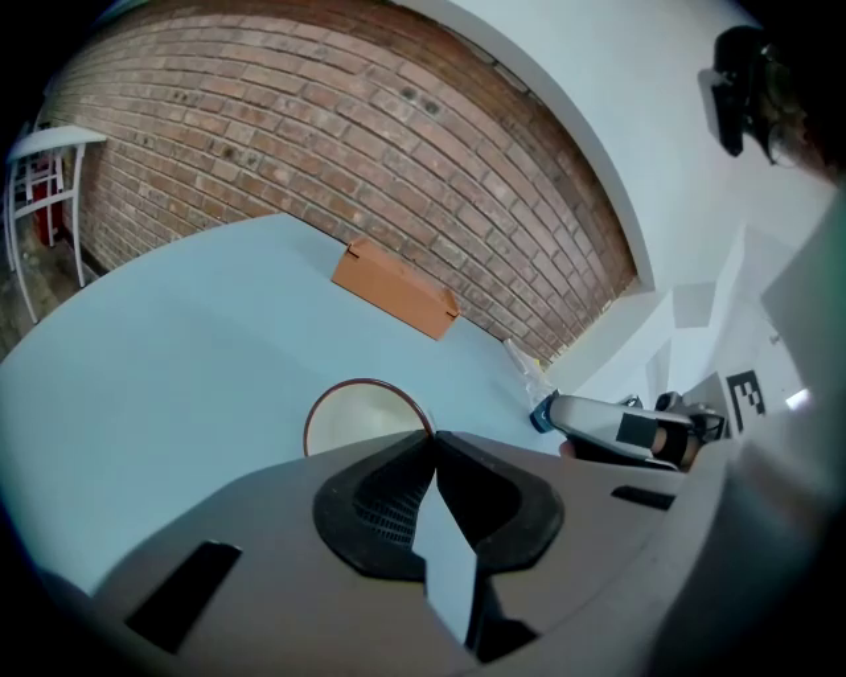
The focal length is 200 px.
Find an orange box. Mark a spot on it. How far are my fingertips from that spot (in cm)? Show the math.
Where the fingertips would meet: pixel (439, 427), depth ≈ 11.0 cm
Orange box: pixel (394, 290), depth ≈ 34.9 cm
Ahead = object depth - fingertip depth = 34.9 - 11.0 = 23.9 cm
Right of the fingertips ≈ -6.4 cm
Down from the fingertips ≈ -13.5 cm
Distance = √(ahead² + right² + down²) = √(23.9² + (-6.4)² + (-13.5)²) = 28.2 cm
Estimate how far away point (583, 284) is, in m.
0.67
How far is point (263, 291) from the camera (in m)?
0.22
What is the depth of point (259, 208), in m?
0.40
